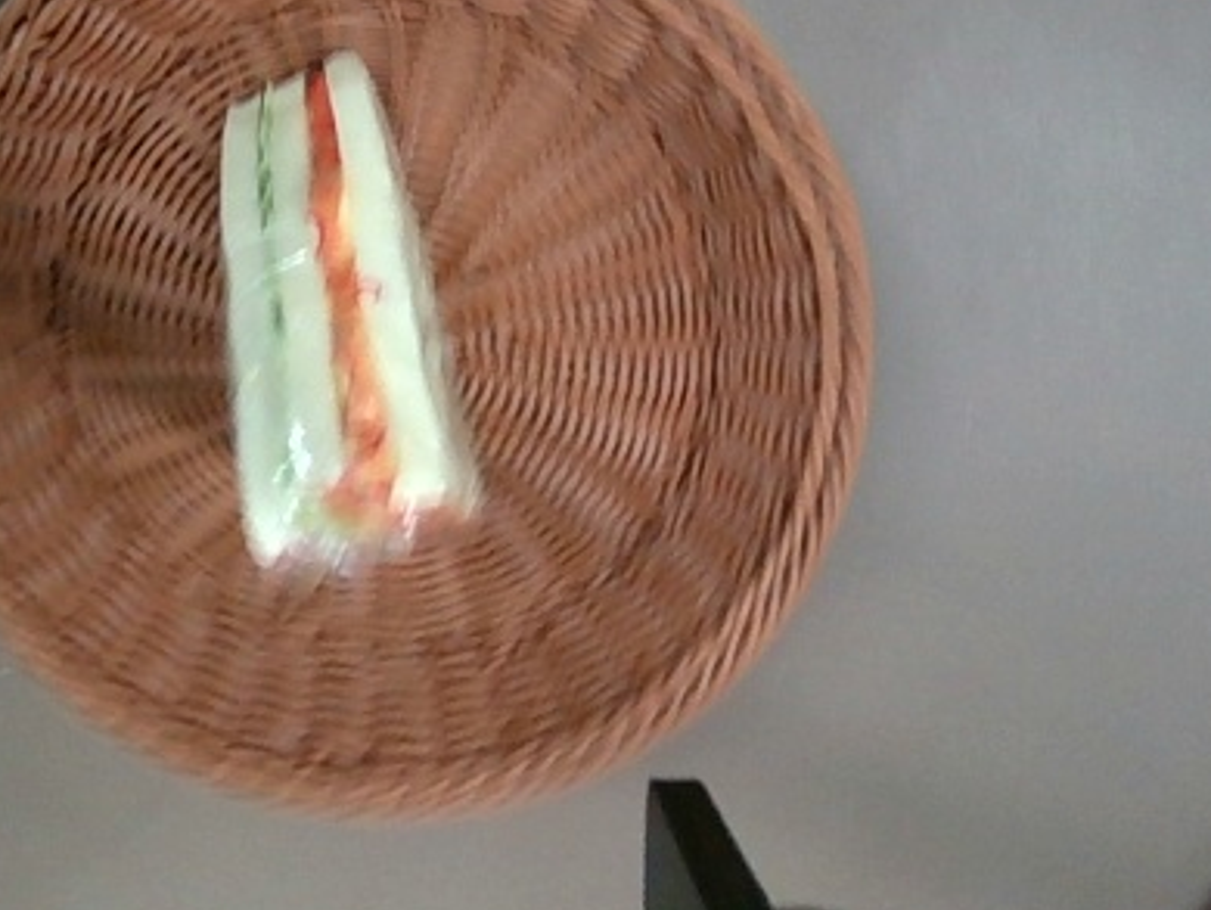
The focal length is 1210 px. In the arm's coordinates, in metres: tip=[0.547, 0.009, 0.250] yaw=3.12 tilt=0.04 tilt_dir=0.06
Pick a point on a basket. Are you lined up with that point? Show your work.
Basket: pixel (625, 181)
Where the gripper would land: (437, 449)
Gap right in the picture ≈ 0.055 m
Gap up in the picture ≈ 0.058 m
Picture right, in the arm's axes = (cos(yaw), sin(yaw)) = (cos(3.12), sin(3.12)) = (-1.000, 0.022)
Picture up, in the arm's axes = (-sin(yaw), cos(yaw)) = (-0.022, -1.000)
Move = gap right × picture right + gap up × picture up = 0.055 × (-1.000, 0.022) + 0.058 × (-0.022, -1.000) = (-0.056, -0.057) m
Target = tip + move = (0.547, 0.009) + (-0.056, -0.057) = (0.491, -0.048) m
Distance to move = √((-0.056)² + (-0.057)²) = 0.080 m
Lined up (within 0.02 m)? 0.080 ≥ 0.02, so no
